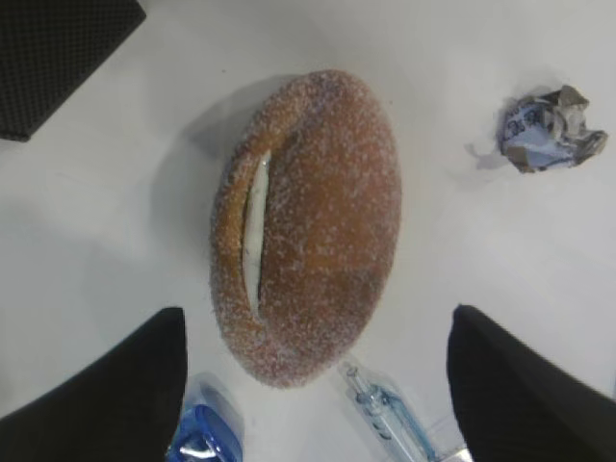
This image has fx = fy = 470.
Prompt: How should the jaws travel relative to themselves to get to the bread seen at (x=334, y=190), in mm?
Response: Right 5 millimeters, up 31 millimeters, forward 29 millimeters.

